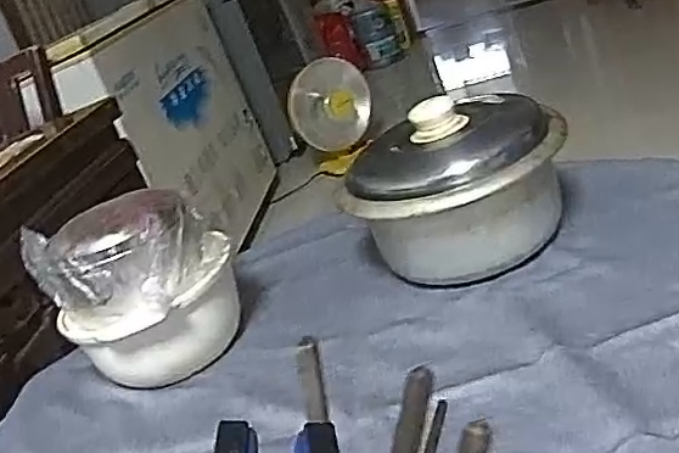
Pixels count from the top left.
**Question:** Of left or right, which half of the picture contains the knobbed lid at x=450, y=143?
**Answer:** right

**Question:** If each half of the frame held a separate inventory, which half's inventory, right or left, would be missing the knobbed lid?
**Answer:** left

